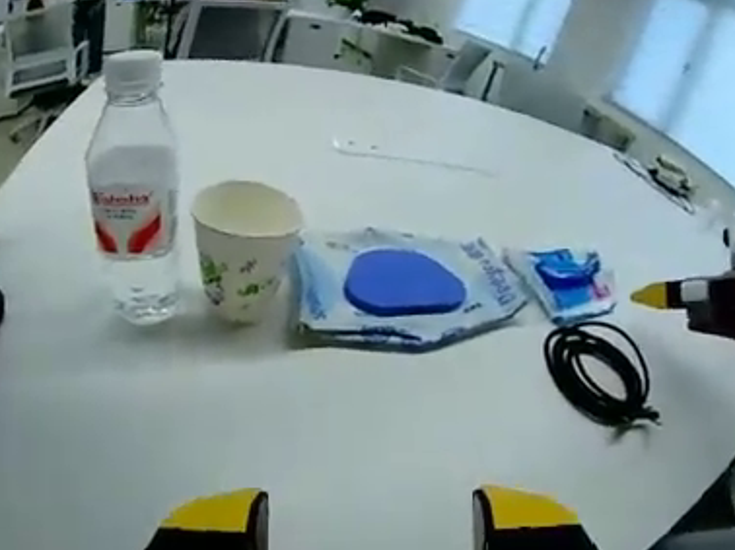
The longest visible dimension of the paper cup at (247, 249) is 10cm.
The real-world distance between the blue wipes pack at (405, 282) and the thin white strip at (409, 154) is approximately 34cm.
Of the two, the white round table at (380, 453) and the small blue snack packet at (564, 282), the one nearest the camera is the white round table.
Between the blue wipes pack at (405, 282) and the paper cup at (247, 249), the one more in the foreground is the paper cup.
